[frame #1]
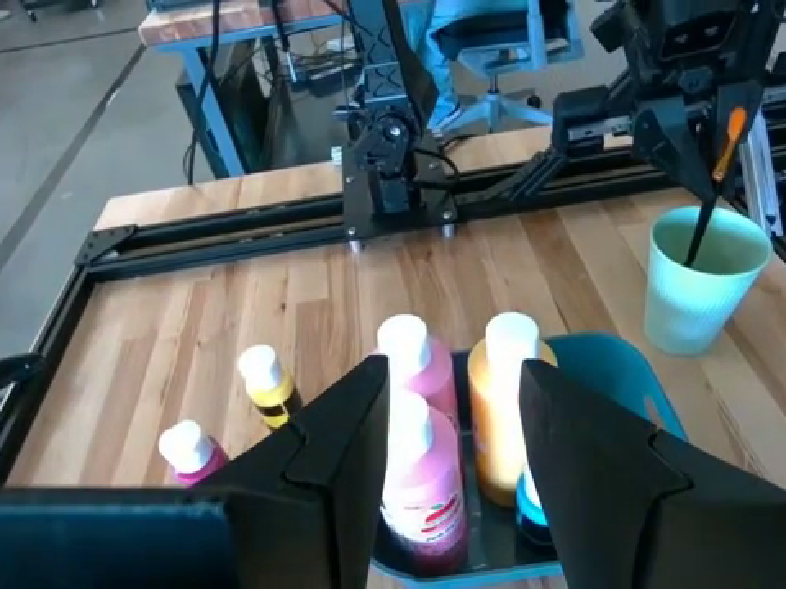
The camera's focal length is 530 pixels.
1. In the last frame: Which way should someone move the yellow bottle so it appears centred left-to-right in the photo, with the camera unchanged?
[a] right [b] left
[b]
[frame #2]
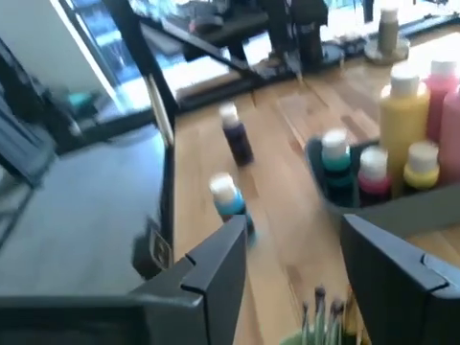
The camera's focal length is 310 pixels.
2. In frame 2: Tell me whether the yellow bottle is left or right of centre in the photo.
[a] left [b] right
[b]
